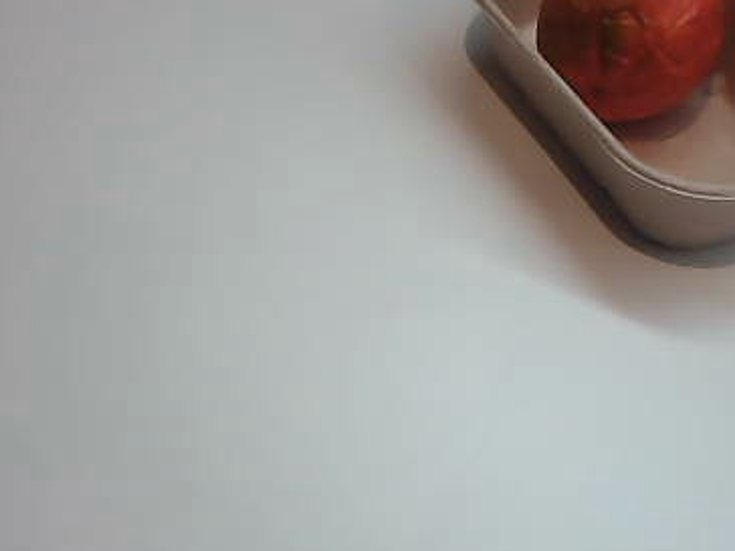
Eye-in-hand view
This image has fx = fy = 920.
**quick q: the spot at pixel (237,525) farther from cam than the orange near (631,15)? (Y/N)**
N.

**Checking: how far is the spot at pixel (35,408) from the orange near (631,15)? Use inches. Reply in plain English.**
In the real scene, the spot at pixel (35,408) and the orange near (631,15) are separated by 9.9 in, point to point.

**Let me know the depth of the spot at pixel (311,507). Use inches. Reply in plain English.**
The spot at pixel (311,507) has a depth from the camera of 11.3 in.

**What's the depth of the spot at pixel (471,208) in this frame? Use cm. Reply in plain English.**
From the lens, the spot at pixel (471,208) is about 36.6 cm away.

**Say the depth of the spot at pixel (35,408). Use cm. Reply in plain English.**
Relative to the camera, the spot at pixel (35,408) sits at a depth of 32.3 cm.

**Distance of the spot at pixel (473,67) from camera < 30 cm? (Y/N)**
N.

